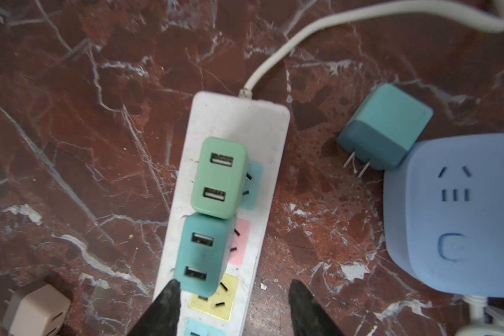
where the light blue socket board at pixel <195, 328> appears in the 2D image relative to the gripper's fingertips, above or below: below
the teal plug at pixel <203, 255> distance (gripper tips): 0.9in
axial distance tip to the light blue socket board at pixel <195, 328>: 1.1in
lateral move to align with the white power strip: right: 0.7in
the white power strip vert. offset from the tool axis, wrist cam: up: 2.1in
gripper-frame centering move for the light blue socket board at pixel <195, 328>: left: 1.1in; down: 3.4in
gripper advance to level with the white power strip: 3.6in
